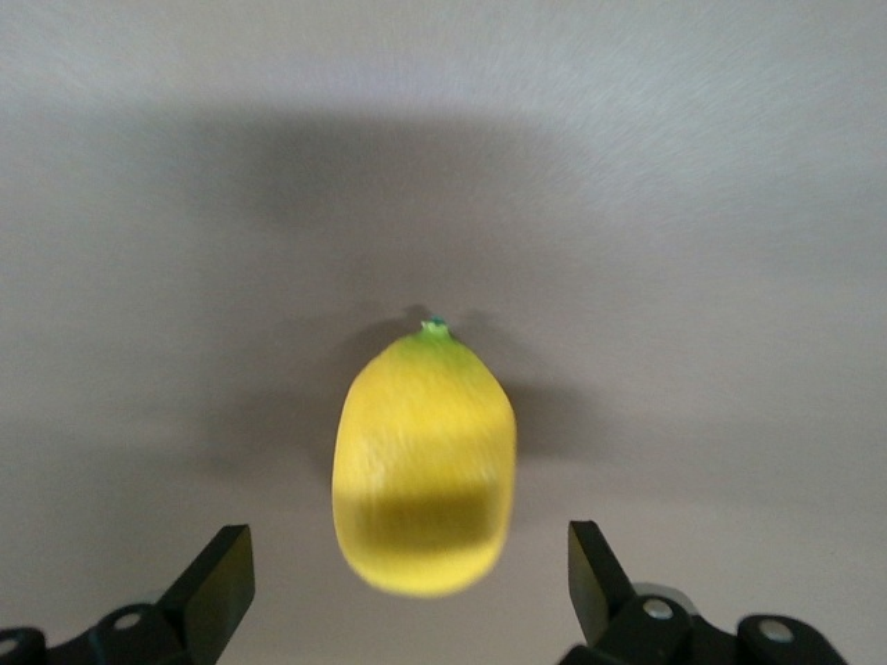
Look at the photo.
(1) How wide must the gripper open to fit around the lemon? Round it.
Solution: 6 centimetres
